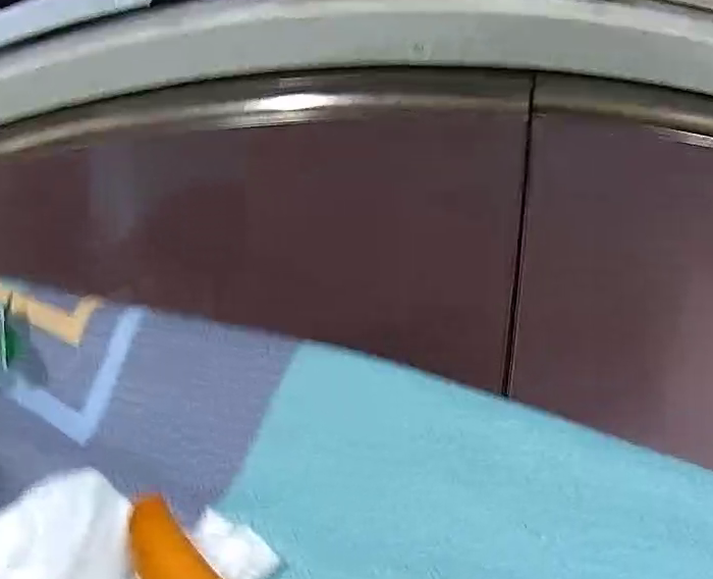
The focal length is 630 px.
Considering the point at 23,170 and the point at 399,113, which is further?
the point at 23,170

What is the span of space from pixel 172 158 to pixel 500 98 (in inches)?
9.48

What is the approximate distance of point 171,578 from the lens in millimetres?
127

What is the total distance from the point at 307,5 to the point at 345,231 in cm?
18.2

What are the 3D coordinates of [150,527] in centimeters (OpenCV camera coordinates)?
(-5.1, 5.5, 13.8)

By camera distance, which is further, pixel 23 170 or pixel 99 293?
pixel 99 293

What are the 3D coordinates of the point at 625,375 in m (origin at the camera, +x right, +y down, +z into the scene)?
(0.239, 0.068, 0.517)

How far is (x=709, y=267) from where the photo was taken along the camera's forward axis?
44.4 centimetres

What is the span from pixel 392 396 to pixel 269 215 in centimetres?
31.7

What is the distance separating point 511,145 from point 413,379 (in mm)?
280

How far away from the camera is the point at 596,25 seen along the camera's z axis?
367 millimetres

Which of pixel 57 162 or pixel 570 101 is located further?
pixel 57 162

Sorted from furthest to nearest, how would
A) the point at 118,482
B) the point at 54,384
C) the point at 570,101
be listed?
the point at 570,101 > the point at 54,384 > the point at 118,482

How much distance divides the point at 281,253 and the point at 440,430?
1.124ft

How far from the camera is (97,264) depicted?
0.528 metres

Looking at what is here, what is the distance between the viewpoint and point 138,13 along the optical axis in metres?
0.582

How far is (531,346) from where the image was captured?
51.8 centimetres

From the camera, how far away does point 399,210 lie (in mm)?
467

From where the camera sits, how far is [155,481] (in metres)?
0.177

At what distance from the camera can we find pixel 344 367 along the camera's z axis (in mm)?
201

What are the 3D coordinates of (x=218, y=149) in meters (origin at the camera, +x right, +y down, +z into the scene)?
(-0.102, -0.109, 0.456)

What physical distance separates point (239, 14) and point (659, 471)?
16.52 inches

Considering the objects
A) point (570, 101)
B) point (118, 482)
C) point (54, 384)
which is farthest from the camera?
point (570, 101)
